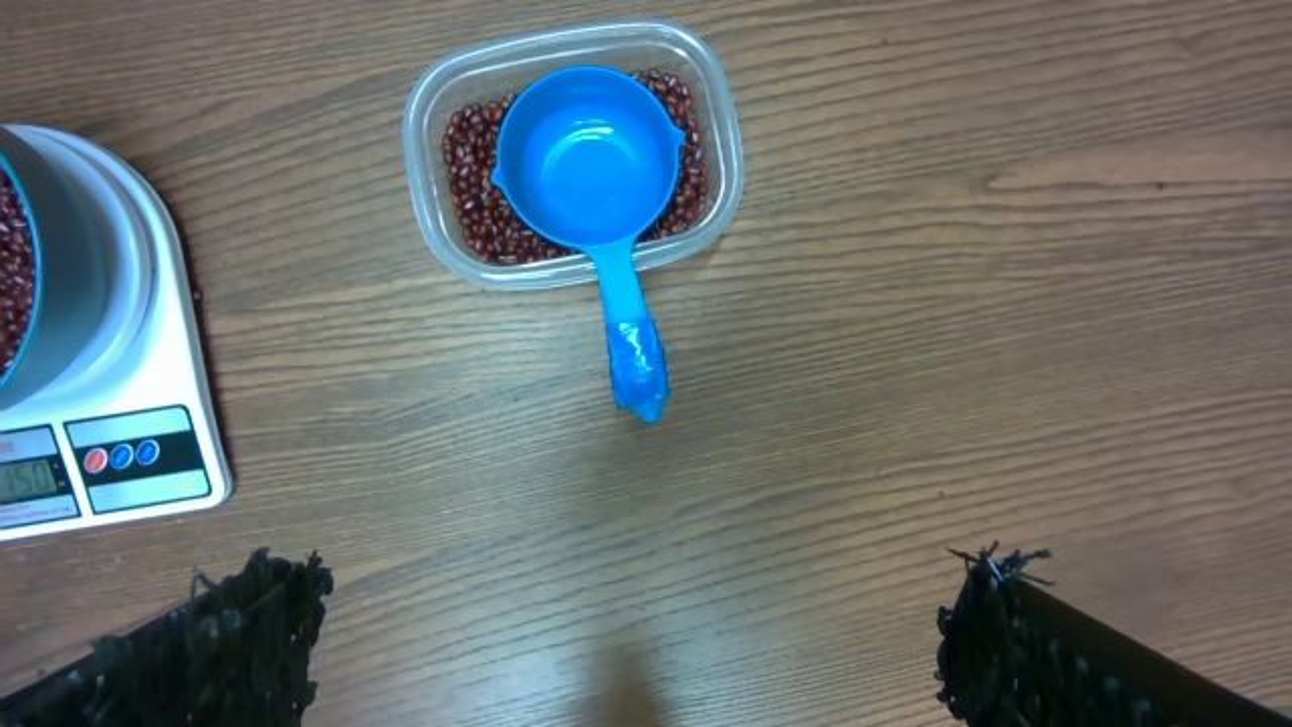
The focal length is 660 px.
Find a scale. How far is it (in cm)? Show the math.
Location: (110, 437)
Edges: (116, 158), (116, 522)
Size in pixels = 522 - 158 = 364 px
Real size ≈ 20.3 cm
Distance = focal length × real size / size in pixels = 660 × 20.3 / 364 = 36.8 cm
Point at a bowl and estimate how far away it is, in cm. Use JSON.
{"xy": [491, 69], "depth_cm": 31.8}
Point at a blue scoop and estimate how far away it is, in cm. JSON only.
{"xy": [590, 138], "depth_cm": 35.2}
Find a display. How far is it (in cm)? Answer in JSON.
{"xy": [37, 473], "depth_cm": 36.3}
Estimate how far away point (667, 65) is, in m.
0.330
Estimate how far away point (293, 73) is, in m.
0.374
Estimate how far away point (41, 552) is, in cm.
38.3
